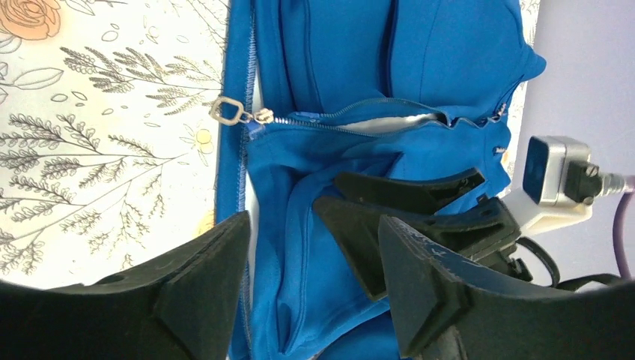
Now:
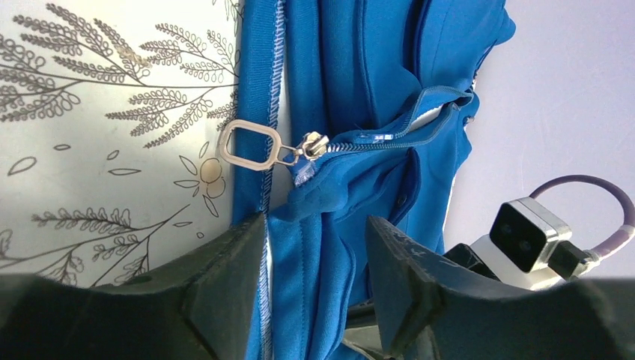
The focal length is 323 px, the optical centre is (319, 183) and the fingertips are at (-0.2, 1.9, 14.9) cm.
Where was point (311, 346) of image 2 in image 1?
[281, 286]
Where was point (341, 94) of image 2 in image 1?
[302, 98]
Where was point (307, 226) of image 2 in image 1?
[275, 176]
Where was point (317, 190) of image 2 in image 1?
[268, 144]
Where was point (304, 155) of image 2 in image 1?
[254, 119]
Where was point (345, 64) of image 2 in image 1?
[301, 78]
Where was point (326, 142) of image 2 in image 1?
[271, 114]
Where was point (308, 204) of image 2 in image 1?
[263, 154]
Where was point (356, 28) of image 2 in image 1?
[307, 55]
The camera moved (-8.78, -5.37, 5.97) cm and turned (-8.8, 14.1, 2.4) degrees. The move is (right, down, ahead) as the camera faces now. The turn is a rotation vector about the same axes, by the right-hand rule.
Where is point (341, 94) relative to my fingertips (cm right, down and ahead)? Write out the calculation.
Same point in image 1: (302, 98)
Lens distortion: small
Corrected for the turn = (302, 98) rotated by (8.8, -14.1, -2.4) degrees = (211, 39)
Disparity in x = 211 - 341 = -130 px
Pixels from centre = 211 - 319 = -108 px
Depth = (focal length * move right - pixels from centre * move ahead) / disparity = (323 * (-8.78) - (-108) * 5.97) / (-130) = (-2835.94 - (-644.76)) / (-130) = -2191.18 / (-130) = 16.9 cm
Right of the camera = (x - centre x) * depth / focal length = (341 - 319) * 16.9 / 323 = 1.2 cm
Down from the camera = (y - centre y) * depth / focal length = (94 - 183) * 16.9 / 323 = -4.7 cm
Offset = (right, down, depth) - fingertips = (1.2, -4.7, 16.9) - (-0.2, 1.9, 14.9) = (1.4, -6.6, 2.0) cm
Between the fingers? no
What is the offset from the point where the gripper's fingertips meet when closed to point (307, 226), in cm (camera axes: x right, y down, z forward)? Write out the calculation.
Same point in image 1: (275, 176)
Lens distortion: small
Corrected for the turn = (275, 176) rotated by (8.8, -14.1, -2.4) degrees = (187, 127)
Disparity in x = 187 - 307 = -120 px
Pixels from centre = 187 - 319 = -132 px
Depth = (focal length * move right - pixels from centre * move ahead) / disparity = (323 * (-8.78) - (-132) * 5.97) / (-120) = (-2835.94 - (-788.04)) / (-120) = -2047.9 / (-120) = 17.1 cm
Right of the camera = (x - centre x) * depth / focal length = (307 - 319) * 17.1 / 323 = -0.6 cm
Down from the camera = (y - centre y) * depth / focal length = (226 - 183) * 17.1 / 323 = 2.3 cm
Offset = (right, down, depth) - fingertips = (-0.6, 2.3, 17.1) - (-0.2, 1.9, 14.9) = (-0.4, 0.4, 2.2) cm
Between the fingers? no
